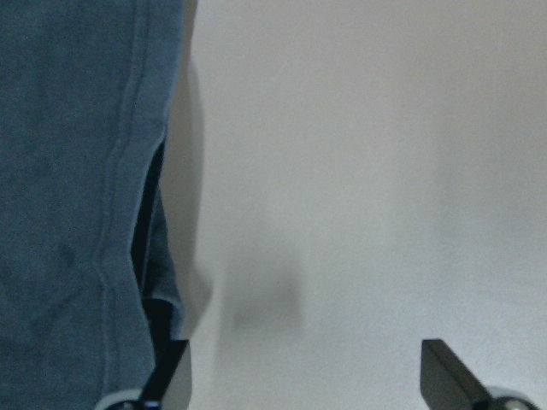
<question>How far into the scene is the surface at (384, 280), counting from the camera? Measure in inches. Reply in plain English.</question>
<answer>The surface at (384, 280) has a depth from the camera of 8.1 inches.</answer>
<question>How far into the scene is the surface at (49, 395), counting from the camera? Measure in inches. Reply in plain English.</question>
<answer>The surface at (49, 395) has a depth from the camera of 6.9 inches.</answer>
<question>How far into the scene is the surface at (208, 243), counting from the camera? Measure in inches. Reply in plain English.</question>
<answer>The surface at (208, 243) has a depth from the camera of 7.8 inches.</answer>
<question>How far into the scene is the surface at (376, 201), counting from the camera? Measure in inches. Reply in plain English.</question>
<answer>The surface at (376, 201) has a depth from the camera of 8.2 inches.</answer>
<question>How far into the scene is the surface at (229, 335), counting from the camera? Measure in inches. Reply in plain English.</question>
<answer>The surface at (229, 335) has a depth from the camera of 7.7 inches.</answer>
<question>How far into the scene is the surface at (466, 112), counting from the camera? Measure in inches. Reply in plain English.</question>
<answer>The surface at (466, 112) has a depth from the camera of 8.6 inches.</answer>
